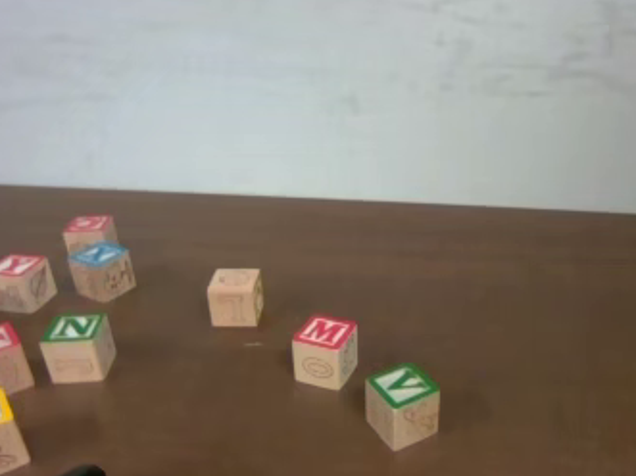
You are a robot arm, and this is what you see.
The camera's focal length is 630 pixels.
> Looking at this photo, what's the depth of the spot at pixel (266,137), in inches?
about 24.8 in
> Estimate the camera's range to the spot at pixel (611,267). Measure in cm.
about 49.3 cm
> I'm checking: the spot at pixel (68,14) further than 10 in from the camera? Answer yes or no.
yes
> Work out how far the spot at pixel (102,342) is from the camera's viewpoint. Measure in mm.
about 401 mm
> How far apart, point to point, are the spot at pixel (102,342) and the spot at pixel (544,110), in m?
about 0.419 m
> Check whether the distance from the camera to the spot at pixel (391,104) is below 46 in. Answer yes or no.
yes
